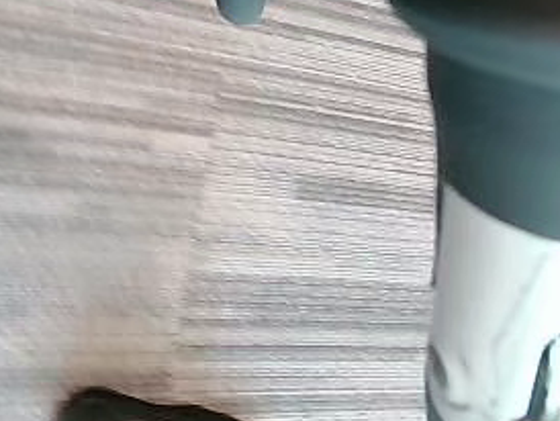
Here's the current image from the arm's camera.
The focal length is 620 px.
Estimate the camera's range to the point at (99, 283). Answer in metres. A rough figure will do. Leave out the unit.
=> 0.56
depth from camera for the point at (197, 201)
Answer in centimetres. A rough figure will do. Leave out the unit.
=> 57
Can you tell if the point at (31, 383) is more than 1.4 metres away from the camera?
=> no
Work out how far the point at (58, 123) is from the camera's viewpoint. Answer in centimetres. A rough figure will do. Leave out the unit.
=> 54
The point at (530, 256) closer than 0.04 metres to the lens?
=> no
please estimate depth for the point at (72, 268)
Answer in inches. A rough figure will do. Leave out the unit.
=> 22
